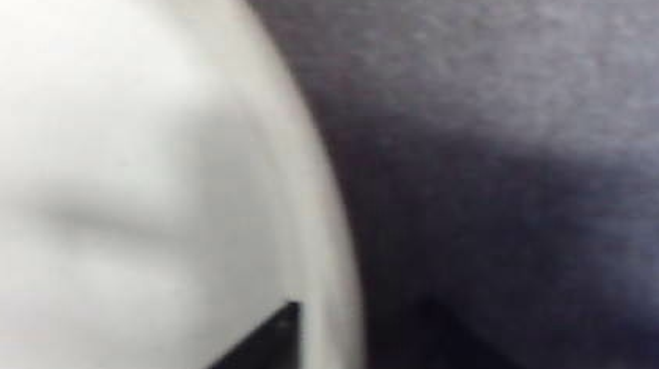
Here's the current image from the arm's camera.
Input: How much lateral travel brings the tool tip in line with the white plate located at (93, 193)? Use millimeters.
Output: 56 mm left.
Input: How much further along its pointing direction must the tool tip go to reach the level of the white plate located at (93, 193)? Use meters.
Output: 0.025 m.
